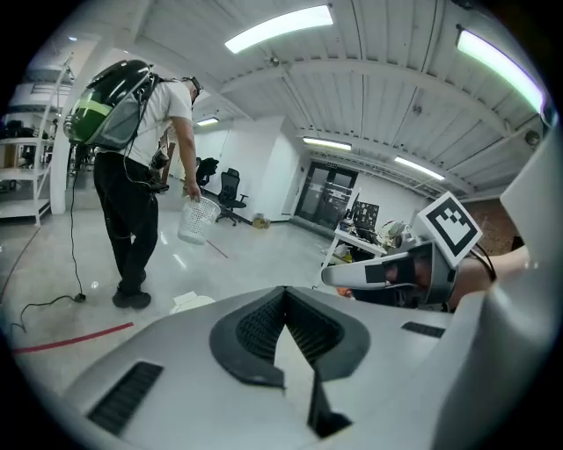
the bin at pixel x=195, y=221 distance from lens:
0.73 m.
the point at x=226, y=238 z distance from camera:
2.05 m.
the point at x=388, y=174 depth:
3.42 m.
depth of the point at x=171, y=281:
0.87 m.
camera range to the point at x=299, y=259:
2.19 m.
